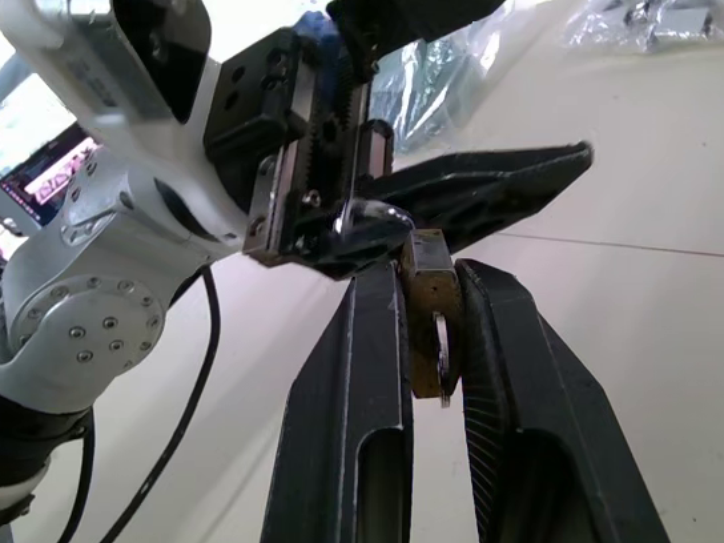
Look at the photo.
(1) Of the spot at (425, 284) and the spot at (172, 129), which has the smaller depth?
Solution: the spot at (425, 284)
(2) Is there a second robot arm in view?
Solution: Yes, a white and black robot arm is visible on the left.
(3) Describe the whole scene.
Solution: Black gripper fingers in the foreground hold a worn brass padlock above a pale work surface. Another robot arm, white with a black gripper, reaches in from the upper left near the lock's shackle. Clear plastic bags lie toward the top, and a lit screen is visible at the left.
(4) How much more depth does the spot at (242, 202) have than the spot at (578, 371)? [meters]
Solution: around 0.092 meters
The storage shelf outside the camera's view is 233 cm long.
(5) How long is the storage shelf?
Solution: 233 cm
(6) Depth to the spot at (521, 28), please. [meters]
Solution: around 0.536 meters
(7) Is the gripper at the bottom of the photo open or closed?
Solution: It is closed around the object between its fingers.
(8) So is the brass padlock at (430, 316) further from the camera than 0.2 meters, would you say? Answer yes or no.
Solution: no
